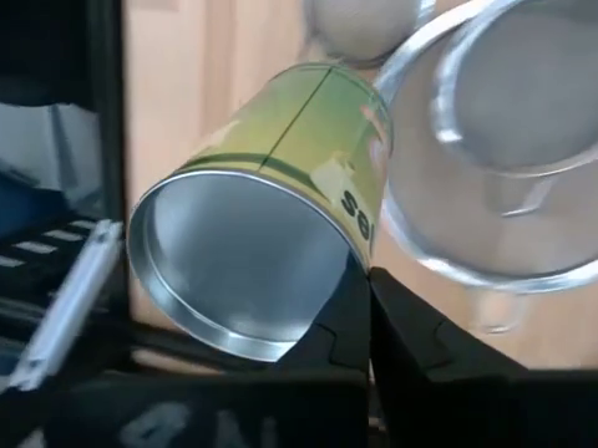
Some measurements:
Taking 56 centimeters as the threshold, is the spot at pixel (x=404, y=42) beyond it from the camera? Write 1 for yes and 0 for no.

0

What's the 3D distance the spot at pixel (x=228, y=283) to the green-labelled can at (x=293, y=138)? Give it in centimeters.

5.3 centimeters.

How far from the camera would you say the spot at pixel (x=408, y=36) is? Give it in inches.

10.0 inches.

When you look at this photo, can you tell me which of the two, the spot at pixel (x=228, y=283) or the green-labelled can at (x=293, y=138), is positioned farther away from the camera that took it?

The spot at pixel (x=228, y=283).

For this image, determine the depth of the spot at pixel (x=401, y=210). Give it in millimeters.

252 millimeters.

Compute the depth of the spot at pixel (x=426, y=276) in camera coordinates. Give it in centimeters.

33.2 centimeters.

